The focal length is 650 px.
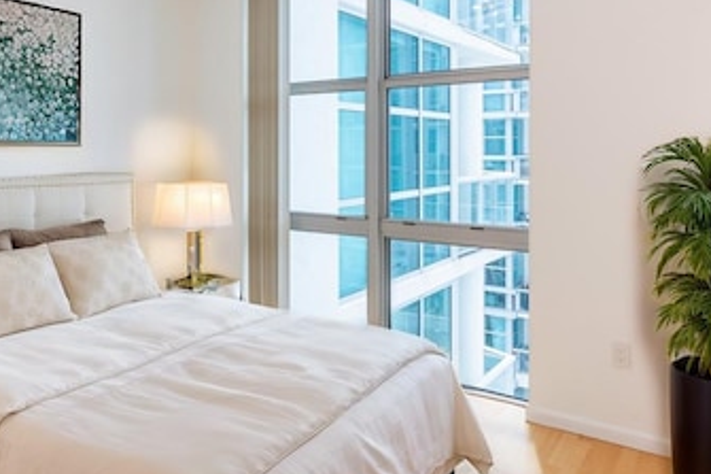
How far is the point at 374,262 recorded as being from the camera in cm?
425

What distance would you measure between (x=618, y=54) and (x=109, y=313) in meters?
2.75

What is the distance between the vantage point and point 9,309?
8.85 feet

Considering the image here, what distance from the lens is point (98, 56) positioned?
3.91 metres

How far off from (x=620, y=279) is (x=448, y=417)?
48.0 inches

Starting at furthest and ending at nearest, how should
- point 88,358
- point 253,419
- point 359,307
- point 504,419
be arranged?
point 359,307, point 504,419, point 88,358, point 253,419

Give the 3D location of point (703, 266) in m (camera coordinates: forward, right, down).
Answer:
(2.85, 1.33, 0.09)

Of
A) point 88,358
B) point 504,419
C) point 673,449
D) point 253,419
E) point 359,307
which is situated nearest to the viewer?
point 253,419

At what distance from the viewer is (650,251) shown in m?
3.26

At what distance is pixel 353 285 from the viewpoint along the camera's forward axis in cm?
442

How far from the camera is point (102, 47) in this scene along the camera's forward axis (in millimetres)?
3937

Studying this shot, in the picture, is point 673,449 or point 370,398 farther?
point 673,449

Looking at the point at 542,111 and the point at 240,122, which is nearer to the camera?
the point at 542,111

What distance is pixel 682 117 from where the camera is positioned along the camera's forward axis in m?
3.19

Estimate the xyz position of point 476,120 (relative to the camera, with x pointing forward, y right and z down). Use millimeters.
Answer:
(3864, 672, -686)

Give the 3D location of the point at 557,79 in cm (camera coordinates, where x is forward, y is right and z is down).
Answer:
(343, 99, -81)

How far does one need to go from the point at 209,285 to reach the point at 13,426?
2271 millimetres

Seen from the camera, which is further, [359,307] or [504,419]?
[359,307]

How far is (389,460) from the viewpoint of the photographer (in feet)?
7.29

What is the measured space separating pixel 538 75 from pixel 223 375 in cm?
222

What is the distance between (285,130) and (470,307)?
162 centimetres

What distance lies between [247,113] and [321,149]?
0.59 m

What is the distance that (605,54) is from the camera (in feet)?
10.8
